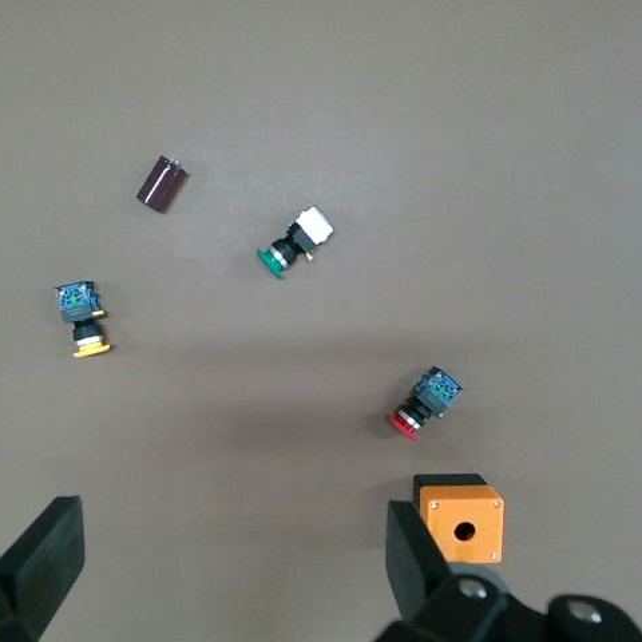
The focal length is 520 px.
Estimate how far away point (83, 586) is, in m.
0.613
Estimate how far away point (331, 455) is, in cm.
58.4
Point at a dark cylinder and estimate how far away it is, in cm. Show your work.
Pixel: (167, 174)
Opposite edges: (149, 206), (176, 160)
Size in the image = √((176 - 149)² + (206 - 160)²) = 53 px
Real size ≈ 5.4 cm
Depth = focal length × real size / size in the image = 520 × 5.4 / 53 = 53.0 cm
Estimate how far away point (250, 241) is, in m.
0.555
